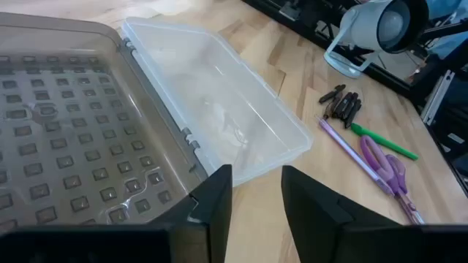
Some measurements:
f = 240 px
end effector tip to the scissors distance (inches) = 9.6
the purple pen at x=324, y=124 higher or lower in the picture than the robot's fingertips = higher
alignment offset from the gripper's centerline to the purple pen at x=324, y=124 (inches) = right 3.8, down 1.3
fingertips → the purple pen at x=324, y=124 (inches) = 8.2
